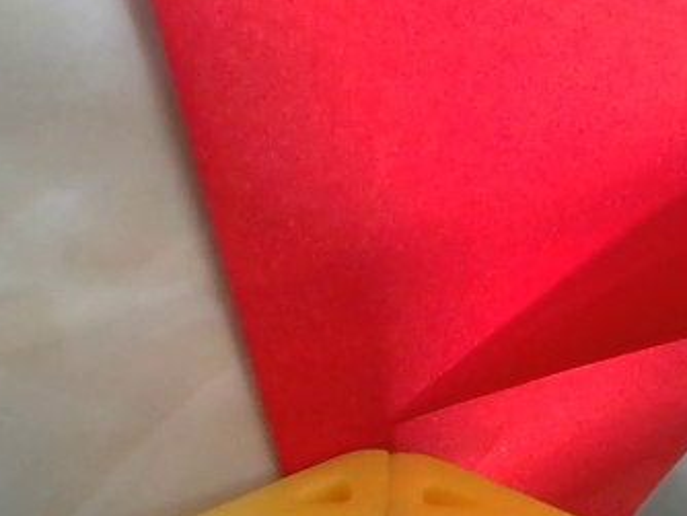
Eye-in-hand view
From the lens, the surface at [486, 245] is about 9.2 cm away.
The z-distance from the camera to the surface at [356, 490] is 8.2 cm.
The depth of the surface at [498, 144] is 8.9 cm.
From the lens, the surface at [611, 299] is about 10.9 cm away.
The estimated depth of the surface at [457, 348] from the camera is 9.5 cm.
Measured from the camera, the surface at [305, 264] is 7.8 cm away.
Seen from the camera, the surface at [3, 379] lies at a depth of 6.7 cm.
